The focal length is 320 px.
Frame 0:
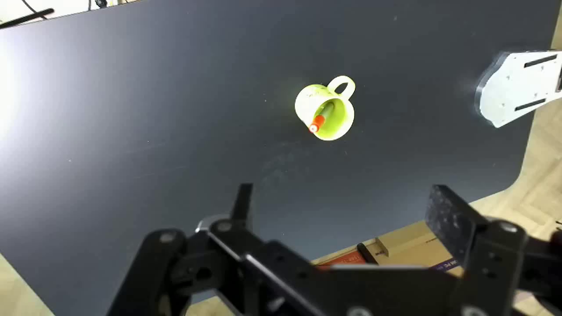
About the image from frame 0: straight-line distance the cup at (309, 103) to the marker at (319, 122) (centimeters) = 5.3
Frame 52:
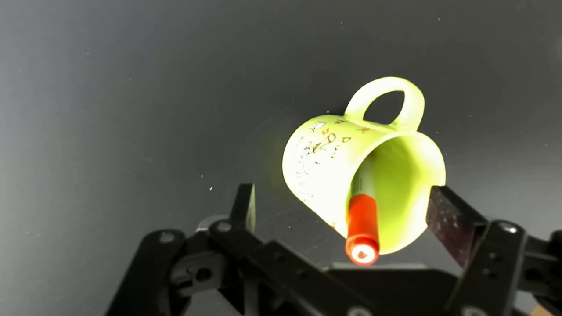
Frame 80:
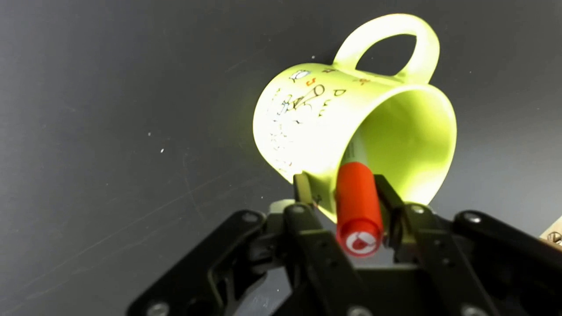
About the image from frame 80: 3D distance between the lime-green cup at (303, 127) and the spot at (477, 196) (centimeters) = 34.6
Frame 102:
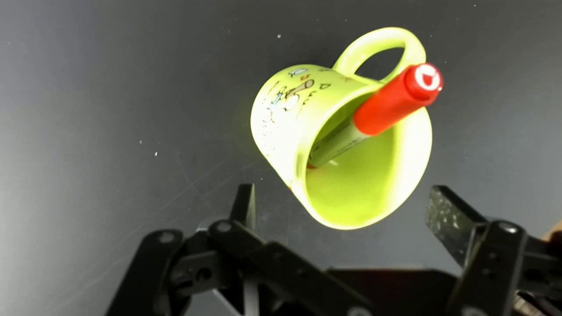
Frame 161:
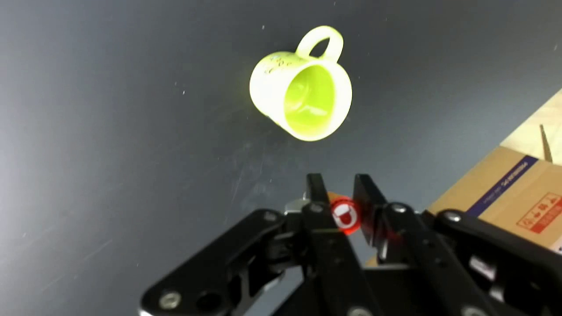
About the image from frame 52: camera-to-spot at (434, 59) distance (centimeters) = 32.3
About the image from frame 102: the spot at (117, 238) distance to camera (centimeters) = 24.8
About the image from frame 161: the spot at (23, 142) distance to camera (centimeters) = 32.4
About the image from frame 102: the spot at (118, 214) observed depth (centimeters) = 24.2
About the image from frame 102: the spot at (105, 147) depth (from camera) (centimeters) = 22.0
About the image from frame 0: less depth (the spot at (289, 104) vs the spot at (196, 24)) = spot at (196, 24)
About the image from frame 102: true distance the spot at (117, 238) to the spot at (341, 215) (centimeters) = 17.6
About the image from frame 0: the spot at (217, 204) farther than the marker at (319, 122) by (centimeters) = 14.9
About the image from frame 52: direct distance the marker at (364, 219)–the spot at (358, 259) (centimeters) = 2.5
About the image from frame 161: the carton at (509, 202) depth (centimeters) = 146.1
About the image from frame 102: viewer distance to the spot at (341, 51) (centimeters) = 25.7
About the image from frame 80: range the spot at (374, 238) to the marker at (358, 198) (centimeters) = 2.0
